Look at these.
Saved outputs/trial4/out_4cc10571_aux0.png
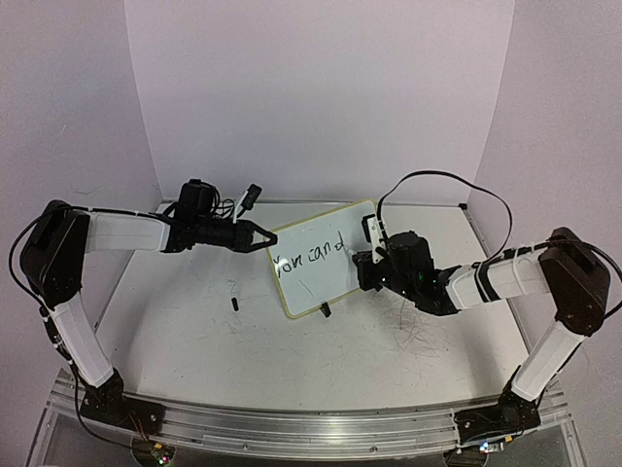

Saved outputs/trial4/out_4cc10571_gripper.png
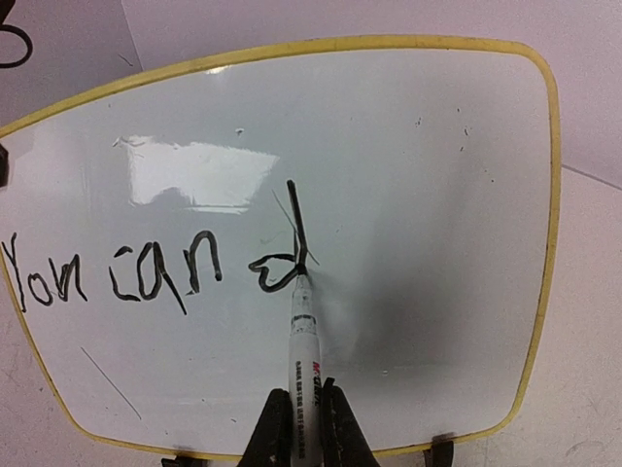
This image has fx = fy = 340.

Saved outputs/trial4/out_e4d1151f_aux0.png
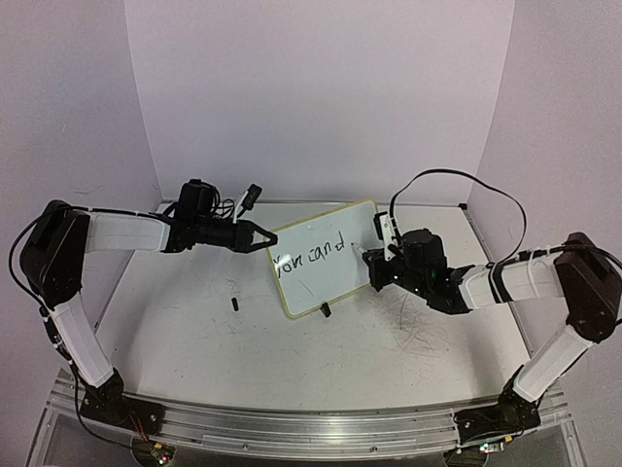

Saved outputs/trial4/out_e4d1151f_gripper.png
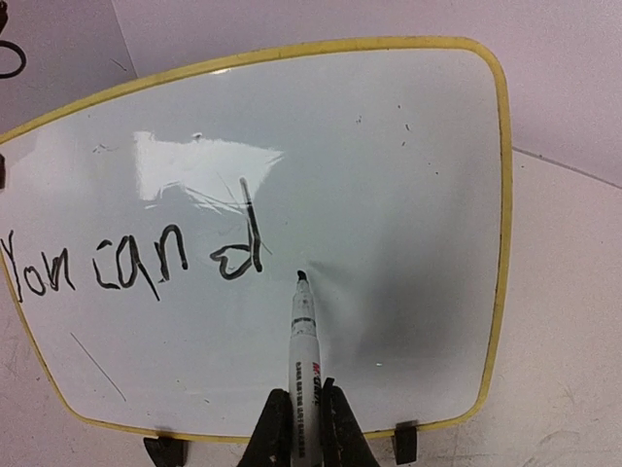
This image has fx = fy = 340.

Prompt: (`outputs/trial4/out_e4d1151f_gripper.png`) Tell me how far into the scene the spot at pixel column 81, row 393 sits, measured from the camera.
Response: 0.179 metres

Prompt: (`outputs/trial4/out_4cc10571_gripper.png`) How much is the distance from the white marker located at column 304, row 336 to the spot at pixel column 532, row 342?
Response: 0.118 metres

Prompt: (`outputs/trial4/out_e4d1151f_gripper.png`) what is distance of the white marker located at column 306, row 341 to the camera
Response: 0.103 metres

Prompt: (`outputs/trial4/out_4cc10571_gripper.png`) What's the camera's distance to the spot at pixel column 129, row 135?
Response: 0.118 metres

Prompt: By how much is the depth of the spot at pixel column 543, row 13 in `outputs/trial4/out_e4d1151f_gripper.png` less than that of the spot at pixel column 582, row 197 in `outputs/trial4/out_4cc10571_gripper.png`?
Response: 0.052 metres

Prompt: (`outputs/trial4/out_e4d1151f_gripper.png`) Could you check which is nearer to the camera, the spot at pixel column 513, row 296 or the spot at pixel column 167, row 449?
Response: The spot at pixel column 167, row 449

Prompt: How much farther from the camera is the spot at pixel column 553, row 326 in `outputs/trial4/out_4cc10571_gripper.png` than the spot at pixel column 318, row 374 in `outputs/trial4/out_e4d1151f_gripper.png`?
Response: 0.130 metres

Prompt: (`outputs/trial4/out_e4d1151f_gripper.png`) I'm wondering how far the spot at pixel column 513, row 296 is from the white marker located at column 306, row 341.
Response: 0.234 metres

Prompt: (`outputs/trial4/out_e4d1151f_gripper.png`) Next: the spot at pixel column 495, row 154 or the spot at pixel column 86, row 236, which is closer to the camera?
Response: The spot at pixel column 495, row 154

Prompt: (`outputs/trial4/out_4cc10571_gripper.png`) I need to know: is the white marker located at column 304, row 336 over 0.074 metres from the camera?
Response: Yep

